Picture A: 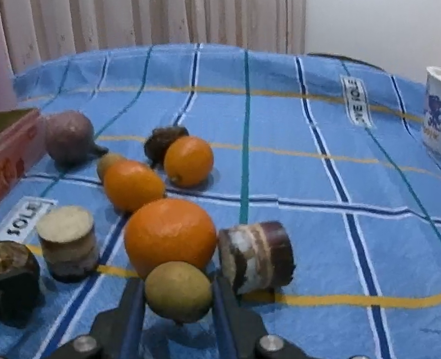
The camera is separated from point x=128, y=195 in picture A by 187 millimetres.
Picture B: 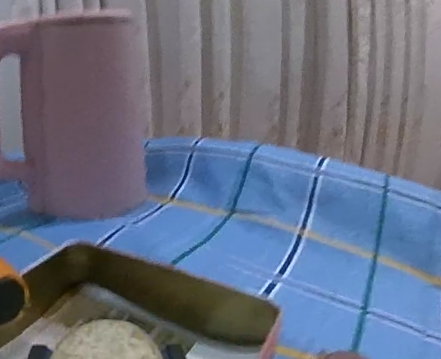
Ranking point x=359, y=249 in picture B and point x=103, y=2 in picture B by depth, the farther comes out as point x=103, y=2 in picture B.
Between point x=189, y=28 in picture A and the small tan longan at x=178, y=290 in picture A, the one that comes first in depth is the small tan longan at x=178, y=290 in picture A.
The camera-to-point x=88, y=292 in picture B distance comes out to 260 millimetres.
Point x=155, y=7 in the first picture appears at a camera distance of 1302 millimetres.
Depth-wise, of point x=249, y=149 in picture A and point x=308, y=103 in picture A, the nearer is point x=249, y=149 in picture A.
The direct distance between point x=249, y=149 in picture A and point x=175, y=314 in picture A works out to 196 millimetres.
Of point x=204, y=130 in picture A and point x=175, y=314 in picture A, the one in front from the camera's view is point x=175, y=314 in picture A.
